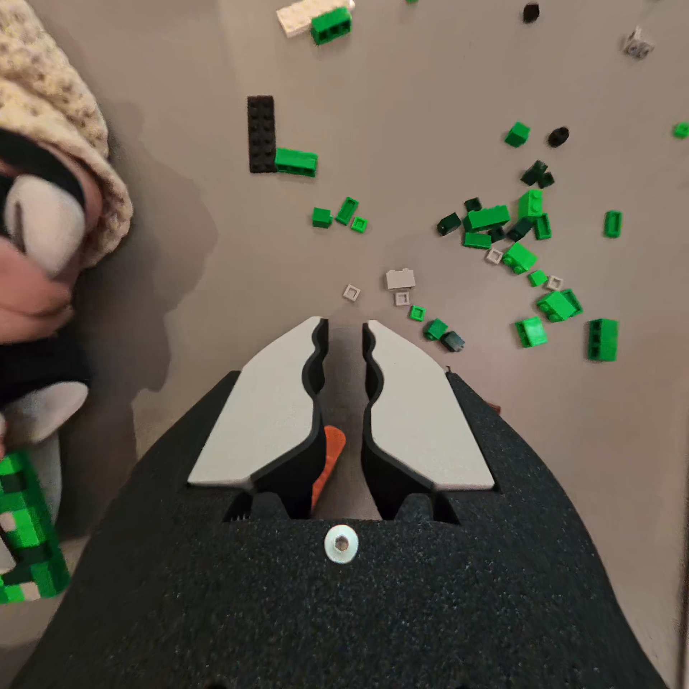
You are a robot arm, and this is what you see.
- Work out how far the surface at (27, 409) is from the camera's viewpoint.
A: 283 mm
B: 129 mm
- B
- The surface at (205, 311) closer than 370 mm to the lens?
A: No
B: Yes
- B
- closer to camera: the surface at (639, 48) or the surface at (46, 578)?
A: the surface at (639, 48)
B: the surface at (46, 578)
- B
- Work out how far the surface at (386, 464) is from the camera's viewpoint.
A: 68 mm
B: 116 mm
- A
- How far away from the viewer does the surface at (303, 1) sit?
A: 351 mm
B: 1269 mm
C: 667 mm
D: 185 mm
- D
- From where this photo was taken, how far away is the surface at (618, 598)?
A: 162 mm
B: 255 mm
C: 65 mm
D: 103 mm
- A
